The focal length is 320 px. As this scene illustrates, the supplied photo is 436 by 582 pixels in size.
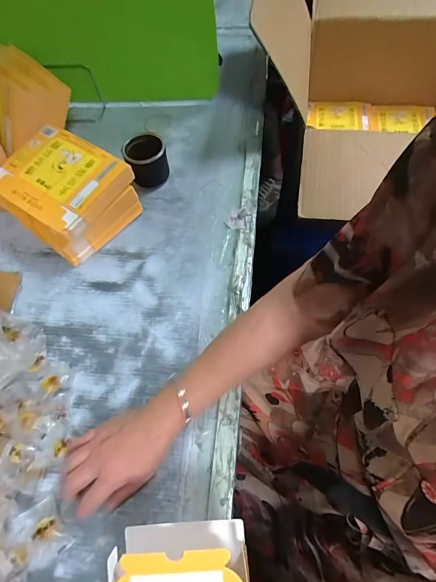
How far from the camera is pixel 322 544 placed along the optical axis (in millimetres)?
398

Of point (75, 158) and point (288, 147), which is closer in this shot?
point (75, 158)

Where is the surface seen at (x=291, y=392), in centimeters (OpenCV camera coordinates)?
(10.3, 14.5, 44.5)

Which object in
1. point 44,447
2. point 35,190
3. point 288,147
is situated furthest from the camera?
point 288,147

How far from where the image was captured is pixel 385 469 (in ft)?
0.70

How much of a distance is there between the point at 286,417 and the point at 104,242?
1.221 ft

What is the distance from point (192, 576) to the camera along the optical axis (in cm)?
22.8

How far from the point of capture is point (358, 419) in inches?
10.08

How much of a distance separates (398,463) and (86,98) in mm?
739

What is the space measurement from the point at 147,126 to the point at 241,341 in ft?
1.59

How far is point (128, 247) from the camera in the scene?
0.49 meters

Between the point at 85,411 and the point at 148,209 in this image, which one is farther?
the point at 148,209

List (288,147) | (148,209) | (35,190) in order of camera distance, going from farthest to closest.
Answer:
(288,147), (148,209), (35,190)

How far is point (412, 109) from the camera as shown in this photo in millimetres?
799

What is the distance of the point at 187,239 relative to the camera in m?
0.49

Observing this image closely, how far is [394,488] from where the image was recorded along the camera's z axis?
0.20 metres

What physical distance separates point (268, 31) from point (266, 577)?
3.185 feet

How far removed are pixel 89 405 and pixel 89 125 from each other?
511mm

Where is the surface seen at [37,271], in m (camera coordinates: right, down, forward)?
(-0.267, -0.028, 0.480)

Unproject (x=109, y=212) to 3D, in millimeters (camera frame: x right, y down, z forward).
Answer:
(-159, -113, 476)

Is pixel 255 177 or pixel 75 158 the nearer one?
pixel 75 158

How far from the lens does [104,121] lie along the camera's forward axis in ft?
2.02

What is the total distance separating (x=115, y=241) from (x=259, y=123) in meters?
0.34
